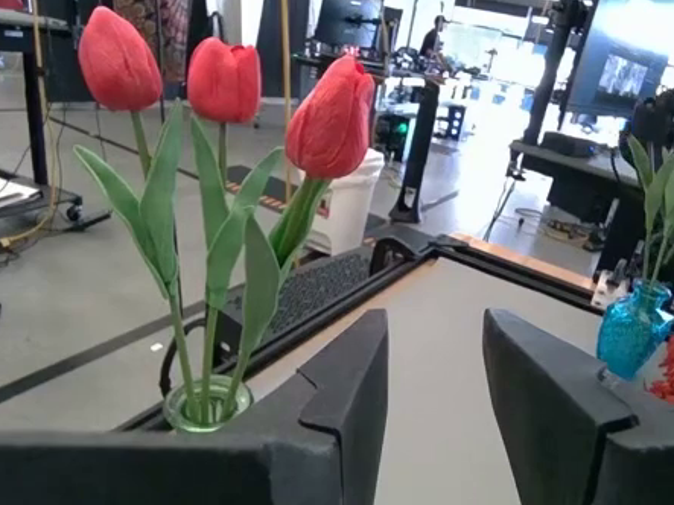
Give a pixel on any red tulips, and its distance along the optical axis in centimeters. Answer 'none' if you can't see it.

column 221, row 82, 27.7 centimetres

depth from camera for the spot at pixel column 588, row 57

114.9 centimetres.

Tell me if the spot at pixel column 565, row 113 is nearer to the camera than 240 centimetres.

Yes.

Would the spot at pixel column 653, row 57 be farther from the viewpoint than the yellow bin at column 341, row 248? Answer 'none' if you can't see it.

none

